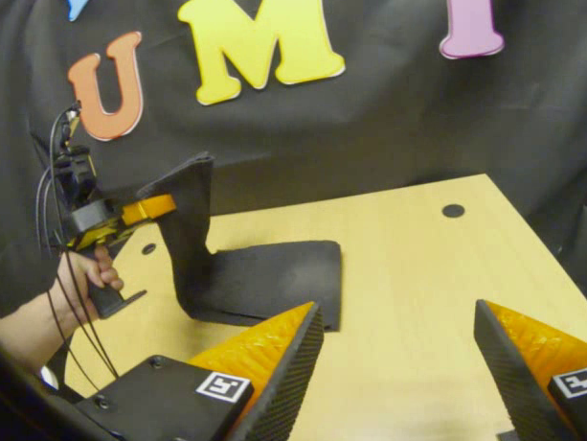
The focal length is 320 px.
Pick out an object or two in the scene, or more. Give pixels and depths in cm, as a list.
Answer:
- dark jeans (259, 279): 57.9 cm
- tabletop (453, 210): 59.1 cm
- wooden table (403, 310): 44.3 cm

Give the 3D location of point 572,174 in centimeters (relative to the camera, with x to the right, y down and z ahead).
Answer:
(76.2, -12.5, 58.4)

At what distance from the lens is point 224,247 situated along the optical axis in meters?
0.77

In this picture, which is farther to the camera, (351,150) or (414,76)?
(351,150)

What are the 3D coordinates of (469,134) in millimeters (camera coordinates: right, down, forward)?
(402, -225, 600)

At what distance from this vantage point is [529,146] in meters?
0.57

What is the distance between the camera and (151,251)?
867 millimetres

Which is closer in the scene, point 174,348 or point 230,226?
point 174,348

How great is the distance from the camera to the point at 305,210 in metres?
0.79

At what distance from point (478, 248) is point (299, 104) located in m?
0.50

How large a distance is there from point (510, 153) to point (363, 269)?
19.68 inches

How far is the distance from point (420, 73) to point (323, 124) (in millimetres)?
251

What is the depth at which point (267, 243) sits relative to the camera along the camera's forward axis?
72.7cm

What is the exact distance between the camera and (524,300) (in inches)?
13.89

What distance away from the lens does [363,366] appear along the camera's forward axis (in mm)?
387

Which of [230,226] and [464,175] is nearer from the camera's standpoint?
[464,175]

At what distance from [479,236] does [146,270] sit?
0.83 meters

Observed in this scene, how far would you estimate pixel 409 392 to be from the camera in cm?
32.7
